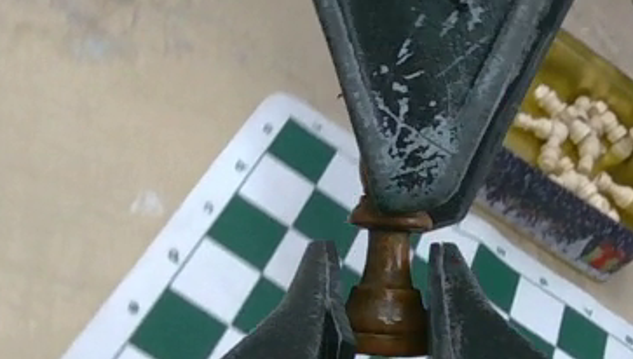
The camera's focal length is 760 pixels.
- What's the camera's distance to point (274, 28)? (in mm)
- 535 millimeters
- I want to know how far point (39, 352) is from the camera. (in mm)
- 353 millimeters
- What is the distance between the camera and point (604, 81)? (in mm)
- 605 millimeters
- Depth estimate for point (483, 215), please. (in mm)
- 513 millimeters
- What distance is point (342, 187) from the camera at? (in mm)
- 477 millimeters
- Straight-line distance, point (274, 28) to point (342, 187)? (in mm)
- 132 millimeters
- what depth is point (264, 149) at
(in mm)
- 470 millimeters
- How far apart are point (264, 149) and point (604, 81) in real space, point to point? (in mm)
- 307 millimeters
